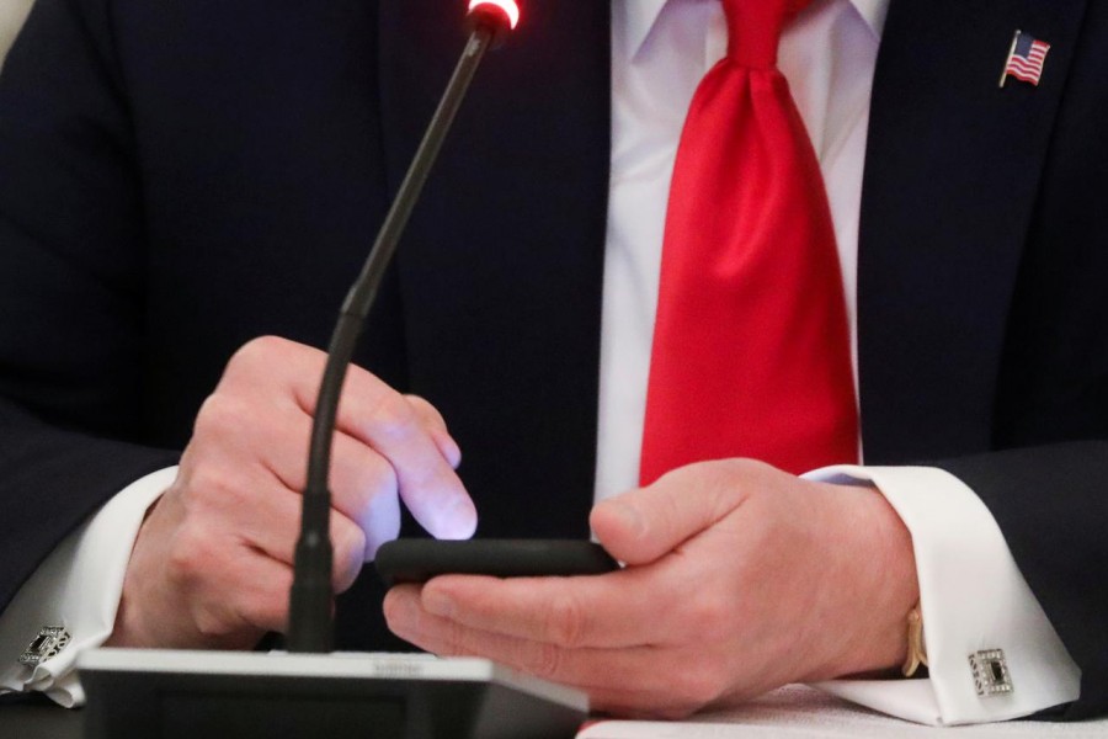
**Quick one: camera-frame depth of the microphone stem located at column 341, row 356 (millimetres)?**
The depth is 763 millimetres.

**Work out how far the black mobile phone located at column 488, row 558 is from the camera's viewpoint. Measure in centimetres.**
79.5 centimetres, roughly.

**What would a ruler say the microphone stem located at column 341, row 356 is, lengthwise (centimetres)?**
Maybe 21.6 centimetres.

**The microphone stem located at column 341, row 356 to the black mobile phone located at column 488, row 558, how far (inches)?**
roughly 3.6 inches

